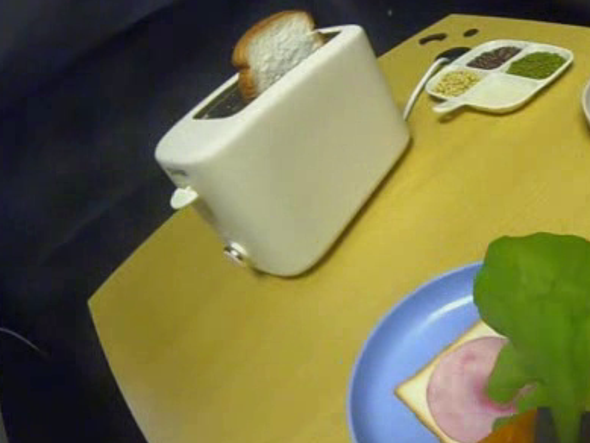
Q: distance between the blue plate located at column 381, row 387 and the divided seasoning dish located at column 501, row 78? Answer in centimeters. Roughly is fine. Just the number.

42

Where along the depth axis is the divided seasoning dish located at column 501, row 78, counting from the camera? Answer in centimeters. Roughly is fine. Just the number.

52

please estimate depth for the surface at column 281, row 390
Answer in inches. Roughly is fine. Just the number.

15

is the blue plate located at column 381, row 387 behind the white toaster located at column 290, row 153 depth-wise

No.

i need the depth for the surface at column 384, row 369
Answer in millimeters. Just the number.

317

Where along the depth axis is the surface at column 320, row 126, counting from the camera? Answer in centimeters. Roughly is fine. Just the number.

42

